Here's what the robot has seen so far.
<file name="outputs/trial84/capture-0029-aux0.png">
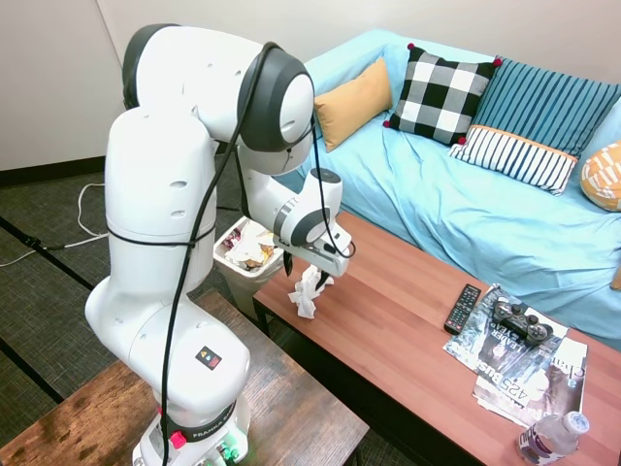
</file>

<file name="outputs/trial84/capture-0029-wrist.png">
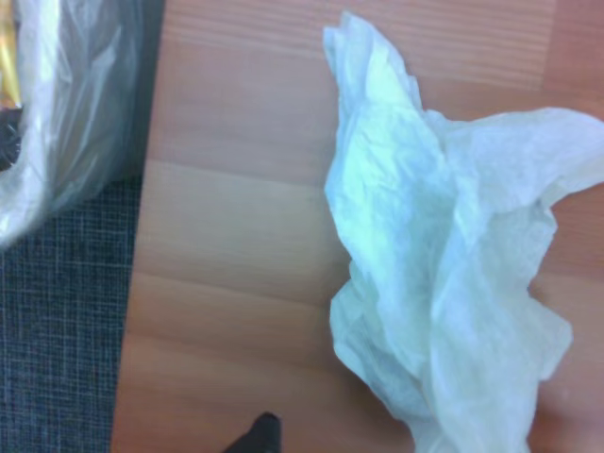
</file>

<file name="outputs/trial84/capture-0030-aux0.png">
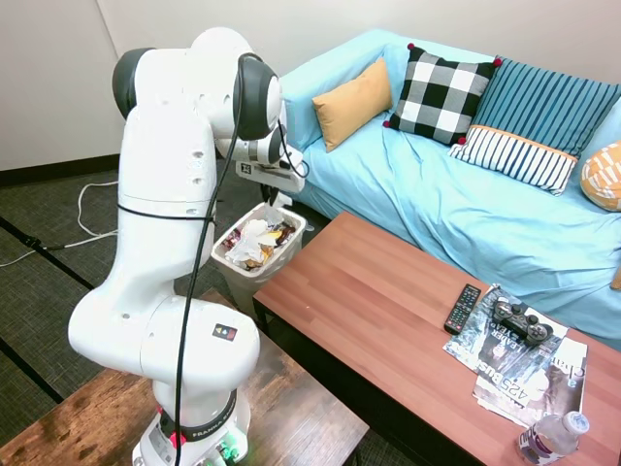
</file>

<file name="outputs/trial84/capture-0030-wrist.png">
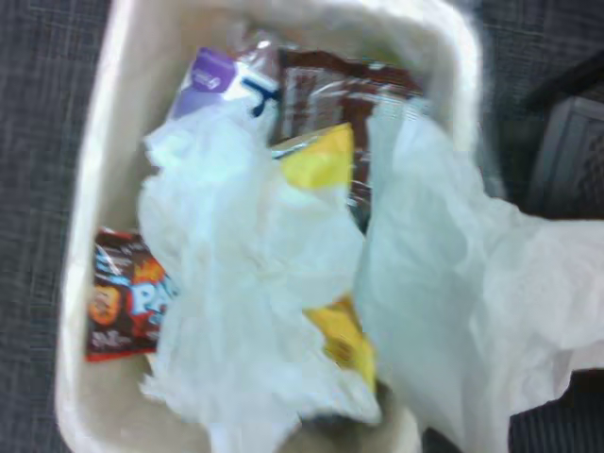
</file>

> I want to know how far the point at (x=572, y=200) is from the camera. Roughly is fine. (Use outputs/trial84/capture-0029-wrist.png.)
about 10 inches
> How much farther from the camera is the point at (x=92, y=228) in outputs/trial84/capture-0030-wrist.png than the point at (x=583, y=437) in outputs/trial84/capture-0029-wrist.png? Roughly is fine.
3 inches
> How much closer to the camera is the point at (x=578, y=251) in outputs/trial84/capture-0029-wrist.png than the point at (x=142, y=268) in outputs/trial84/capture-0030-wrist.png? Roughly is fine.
4 inches
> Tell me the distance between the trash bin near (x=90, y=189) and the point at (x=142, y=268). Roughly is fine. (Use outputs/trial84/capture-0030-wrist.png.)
about 2 inches
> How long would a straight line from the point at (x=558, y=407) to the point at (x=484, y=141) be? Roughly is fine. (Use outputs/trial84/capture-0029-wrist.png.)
about 5 inches
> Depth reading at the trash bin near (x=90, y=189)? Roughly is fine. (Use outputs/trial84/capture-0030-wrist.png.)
about 13 inches
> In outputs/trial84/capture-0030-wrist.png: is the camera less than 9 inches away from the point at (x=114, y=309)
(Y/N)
N
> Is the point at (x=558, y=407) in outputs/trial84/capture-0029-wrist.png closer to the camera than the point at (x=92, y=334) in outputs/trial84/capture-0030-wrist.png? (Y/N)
Y
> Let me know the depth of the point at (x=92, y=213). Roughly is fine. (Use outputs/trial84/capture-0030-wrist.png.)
about 13 inches
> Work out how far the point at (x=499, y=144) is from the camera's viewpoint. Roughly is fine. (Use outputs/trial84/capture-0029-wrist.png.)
about 9 inches
